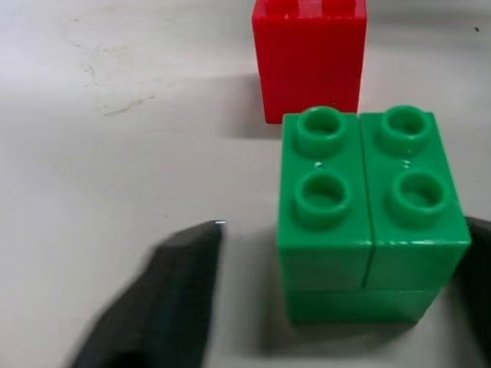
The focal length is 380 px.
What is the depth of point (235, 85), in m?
0.140
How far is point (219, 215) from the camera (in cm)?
10.7
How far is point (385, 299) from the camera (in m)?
0.080
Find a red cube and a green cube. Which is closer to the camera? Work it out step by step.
Red cube: pixel (309, 24), depth ≈ 10.2 cm
Green cube: pixel (324, 235), depth ≈ 6.6 cm
Comparison: 6.6 < 10.2
Answer: green cube
